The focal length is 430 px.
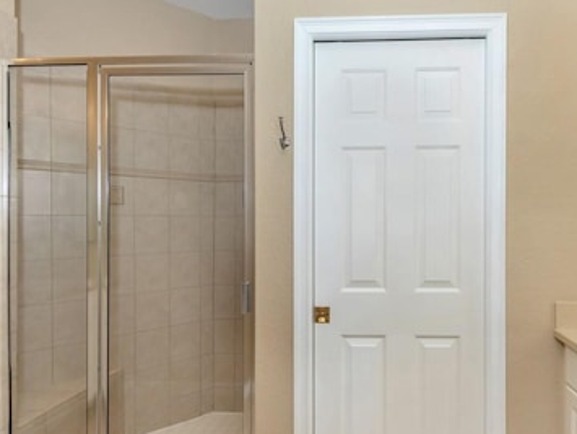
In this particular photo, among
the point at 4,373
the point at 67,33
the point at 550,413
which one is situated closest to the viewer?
the point at 550,413

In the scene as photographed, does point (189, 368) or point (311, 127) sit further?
point (189, 368)

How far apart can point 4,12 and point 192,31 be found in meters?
1.03

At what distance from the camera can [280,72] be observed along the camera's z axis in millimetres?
1690

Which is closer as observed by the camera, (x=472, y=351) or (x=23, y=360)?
(x=472, y=351)

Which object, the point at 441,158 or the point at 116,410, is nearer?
the point at 441,158

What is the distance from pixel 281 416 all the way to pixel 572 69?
1.73m

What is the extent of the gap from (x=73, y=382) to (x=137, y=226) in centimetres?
72

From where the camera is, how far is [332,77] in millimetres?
1700

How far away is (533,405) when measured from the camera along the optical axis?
58.2 inches

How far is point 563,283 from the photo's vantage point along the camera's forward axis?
1.47m

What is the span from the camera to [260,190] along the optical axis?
1693 millimetres

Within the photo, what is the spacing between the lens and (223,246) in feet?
6.43

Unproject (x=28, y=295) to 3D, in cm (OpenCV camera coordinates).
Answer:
(-109, 34, 200)

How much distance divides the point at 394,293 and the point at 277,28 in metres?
1.13

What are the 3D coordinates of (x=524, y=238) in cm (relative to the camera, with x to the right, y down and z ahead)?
(90, 8, 150)

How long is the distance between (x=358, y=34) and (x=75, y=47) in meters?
1.67

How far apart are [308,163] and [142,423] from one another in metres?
1.44

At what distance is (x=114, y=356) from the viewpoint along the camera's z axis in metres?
2.00

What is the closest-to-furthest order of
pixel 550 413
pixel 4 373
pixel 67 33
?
pixel 550 413, pixel 4 373, pixel 67 33

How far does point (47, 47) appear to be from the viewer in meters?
2.46

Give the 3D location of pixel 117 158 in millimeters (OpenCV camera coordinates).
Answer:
(-737, -255, 2036)

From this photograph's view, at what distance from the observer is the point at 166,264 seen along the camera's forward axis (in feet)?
6.87
